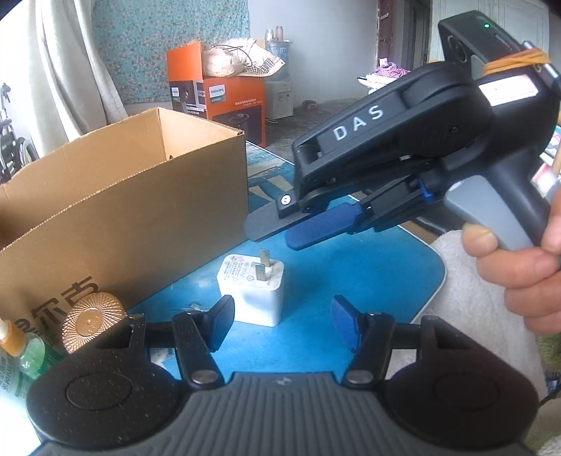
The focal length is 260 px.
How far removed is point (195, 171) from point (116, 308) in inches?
4.63

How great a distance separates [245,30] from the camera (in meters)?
1.731

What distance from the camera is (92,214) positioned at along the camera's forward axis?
14.3 centimetres

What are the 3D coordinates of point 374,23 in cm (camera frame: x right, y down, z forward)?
(123.1, -286.2, 244.7)

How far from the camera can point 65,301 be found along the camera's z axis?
15.0 centimetres

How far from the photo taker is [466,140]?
8.7 cm

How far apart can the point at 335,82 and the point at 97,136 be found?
3.049 m

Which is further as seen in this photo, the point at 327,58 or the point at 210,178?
the point at 327,58

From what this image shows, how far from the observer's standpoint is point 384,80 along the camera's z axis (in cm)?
120.0

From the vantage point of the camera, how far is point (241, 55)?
49.13 inches

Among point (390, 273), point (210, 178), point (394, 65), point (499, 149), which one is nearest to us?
point (499, 149)

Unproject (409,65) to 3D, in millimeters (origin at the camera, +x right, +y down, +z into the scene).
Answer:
(2066, -2796, 3182)

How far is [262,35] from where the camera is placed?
183.3cm

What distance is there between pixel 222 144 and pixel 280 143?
5.442 ft

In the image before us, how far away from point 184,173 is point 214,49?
1412mm

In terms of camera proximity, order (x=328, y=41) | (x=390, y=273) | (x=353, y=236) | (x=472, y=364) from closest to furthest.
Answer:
(x=472, y=364) → (x=390, y=273) → (x=353, y=236) → (x=328, y=41)

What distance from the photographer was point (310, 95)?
8.360 feet

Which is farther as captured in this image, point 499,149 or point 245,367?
point 245,367

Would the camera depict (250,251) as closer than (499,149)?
No

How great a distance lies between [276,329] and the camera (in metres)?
0.195

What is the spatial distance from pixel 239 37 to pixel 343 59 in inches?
54.75

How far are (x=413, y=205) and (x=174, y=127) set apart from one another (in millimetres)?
296

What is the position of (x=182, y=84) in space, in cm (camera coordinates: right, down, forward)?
(-59.0, -90.8, 127.3)
